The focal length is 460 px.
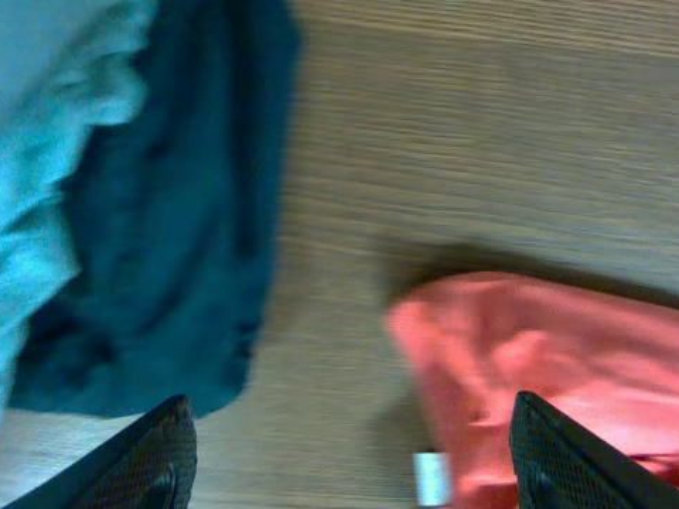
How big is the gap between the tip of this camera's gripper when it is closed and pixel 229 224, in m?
0.119

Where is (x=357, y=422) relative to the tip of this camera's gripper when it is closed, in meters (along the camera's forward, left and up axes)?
(0.148, -0.007, -0.055)

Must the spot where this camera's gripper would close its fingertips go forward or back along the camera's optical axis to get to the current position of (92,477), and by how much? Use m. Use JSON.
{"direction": "back", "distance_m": 0.032}

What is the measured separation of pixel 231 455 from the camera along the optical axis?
0.251 meters

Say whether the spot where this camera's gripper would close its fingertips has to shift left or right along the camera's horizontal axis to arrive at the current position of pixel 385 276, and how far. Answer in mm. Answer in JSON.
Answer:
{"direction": "right", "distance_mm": 20}

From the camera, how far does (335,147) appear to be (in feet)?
0.702

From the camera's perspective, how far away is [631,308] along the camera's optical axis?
216 mm

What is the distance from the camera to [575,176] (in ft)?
0.694

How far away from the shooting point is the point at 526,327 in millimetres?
214

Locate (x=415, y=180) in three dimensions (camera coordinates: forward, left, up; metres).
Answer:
(0.215, -0.036, 0.035)

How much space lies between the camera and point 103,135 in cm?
17.3

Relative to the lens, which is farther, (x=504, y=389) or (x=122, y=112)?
(x=504, y=389)

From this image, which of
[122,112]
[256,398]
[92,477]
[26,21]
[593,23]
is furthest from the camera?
[256,398]

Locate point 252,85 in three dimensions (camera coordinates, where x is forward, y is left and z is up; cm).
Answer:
(19.2, 3.6, 7.0)

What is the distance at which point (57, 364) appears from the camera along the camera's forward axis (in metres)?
0.204

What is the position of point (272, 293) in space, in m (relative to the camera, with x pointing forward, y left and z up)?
(0.230, 0.033, -0.019)

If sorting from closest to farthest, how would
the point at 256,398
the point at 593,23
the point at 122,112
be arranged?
the point at 122,112 → the point at 593,23 → the point at 256,398

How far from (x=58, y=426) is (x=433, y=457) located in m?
0.203

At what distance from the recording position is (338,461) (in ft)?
0.815

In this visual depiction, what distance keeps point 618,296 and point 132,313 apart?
22.6 centimetres

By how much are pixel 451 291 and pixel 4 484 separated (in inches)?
10.56

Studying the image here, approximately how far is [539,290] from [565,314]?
0.017m

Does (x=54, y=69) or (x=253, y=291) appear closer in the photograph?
(x=54, y=69)

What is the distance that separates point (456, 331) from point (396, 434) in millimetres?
70

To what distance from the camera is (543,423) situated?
0.079m

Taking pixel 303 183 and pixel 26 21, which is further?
pixel 303 183

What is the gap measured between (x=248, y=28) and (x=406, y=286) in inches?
5.30
